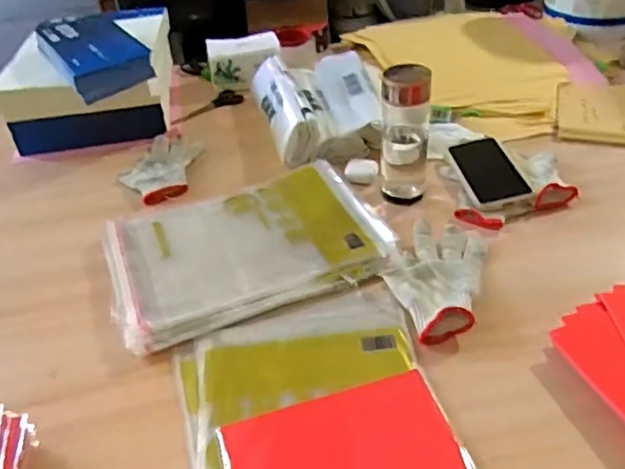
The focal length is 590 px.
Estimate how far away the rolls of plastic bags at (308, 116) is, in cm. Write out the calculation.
Edge pixels: (254, 97), (380, 97)
Real size ≈ 22.2 cm
Apparent size = 380 - 254 = 126 px
Distance from the camera = focal length · real size / apparent size = 590 · 22.2 / 126 = 104.0 cm
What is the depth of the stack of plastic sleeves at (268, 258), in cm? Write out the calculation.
Edge pixels: (112, 315), (383, 222)
Real size ≈ 37.9 cm
Apparent size = √((383 - 112)² + (315 - 222)²) = 287 px
Distance from the camera = focal length · real size / apparent size = 590 · 37.9 / 287 = 77.9 cm
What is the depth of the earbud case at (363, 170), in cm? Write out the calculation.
Edge pixels: (343, 172), (378, 172)
Real size ≈ 5.4 cm
Apparent size = 378 - 343 = 35 px
Distance from the camera = focal length · real size / apparent size = 590 · 5.4 / 35 = 91.0 cm
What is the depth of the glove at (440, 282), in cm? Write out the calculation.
Edge pixels: (424, 219), (425, 345)
Real size ≈ 15.1 cm
Apparent size = √((425 - 424)² + (345 - 219)²) = 126 px
Distance from the camera = focal length · real size / apparent size = 590 · 15.1 / 126 = 70.7 cm
